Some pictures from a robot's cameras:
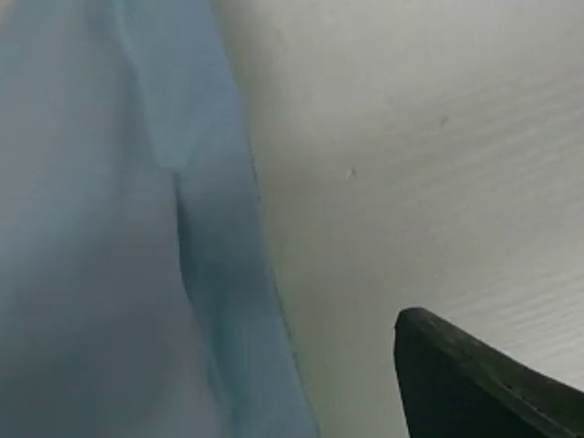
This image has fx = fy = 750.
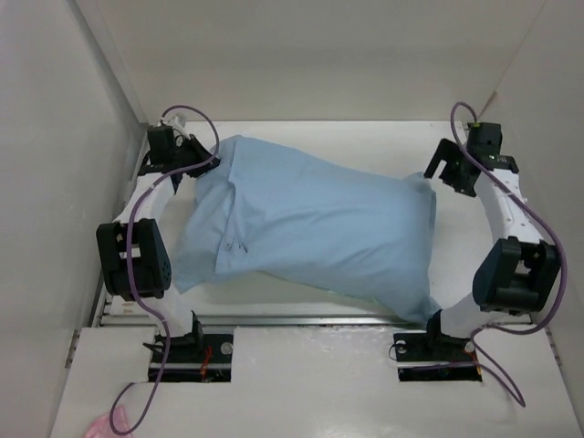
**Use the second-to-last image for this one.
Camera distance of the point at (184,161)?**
Looks like 28.1 centimetres.

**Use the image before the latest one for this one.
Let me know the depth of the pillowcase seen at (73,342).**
I'd say 29.4 centimetres.

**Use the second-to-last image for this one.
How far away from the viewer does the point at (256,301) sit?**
That's 29.4 centimetres.

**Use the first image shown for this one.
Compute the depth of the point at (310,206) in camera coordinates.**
Depth: 29.8 centimetres.

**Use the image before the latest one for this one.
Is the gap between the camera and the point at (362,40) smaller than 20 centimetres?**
no

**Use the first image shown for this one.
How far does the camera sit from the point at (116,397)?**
Looks like 29.8 centimetres.

